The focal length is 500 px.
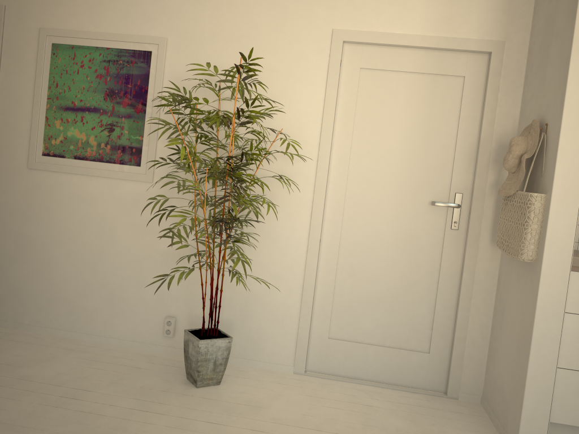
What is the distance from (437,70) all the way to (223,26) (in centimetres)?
128

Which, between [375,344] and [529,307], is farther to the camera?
[375,344]

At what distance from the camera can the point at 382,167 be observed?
9.57 ft

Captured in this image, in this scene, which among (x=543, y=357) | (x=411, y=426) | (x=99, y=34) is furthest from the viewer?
(x=99, y=34)

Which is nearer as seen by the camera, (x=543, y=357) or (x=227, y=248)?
(x=543, y=357)

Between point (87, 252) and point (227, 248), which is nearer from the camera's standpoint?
point (227, 248)

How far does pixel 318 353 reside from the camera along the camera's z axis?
299 centimetres

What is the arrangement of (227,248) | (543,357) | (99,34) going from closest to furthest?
(543,357), (227,248), (99,34)

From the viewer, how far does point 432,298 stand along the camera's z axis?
291 cm

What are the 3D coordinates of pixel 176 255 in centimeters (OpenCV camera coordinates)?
(-69, 26, 306)

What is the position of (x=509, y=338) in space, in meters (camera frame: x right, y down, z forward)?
(1.10, 0.63, 2.52)

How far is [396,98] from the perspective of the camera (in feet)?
9.50

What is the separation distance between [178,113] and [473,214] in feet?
5.55

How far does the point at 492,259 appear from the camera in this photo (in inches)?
111

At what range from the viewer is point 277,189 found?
9.73 feet

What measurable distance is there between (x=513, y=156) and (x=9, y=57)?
3018mm

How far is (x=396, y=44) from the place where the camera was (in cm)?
285

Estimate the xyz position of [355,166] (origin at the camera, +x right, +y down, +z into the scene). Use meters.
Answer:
(0.39, -0.28, 2.94)

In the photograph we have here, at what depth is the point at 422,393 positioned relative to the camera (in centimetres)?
289

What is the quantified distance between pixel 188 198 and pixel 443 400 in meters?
1.89

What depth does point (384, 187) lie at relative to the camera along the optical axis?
9.58 ft

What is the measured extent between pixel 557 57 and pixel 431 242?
114 cm

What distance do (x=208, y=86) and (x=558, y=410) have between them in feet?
7.64
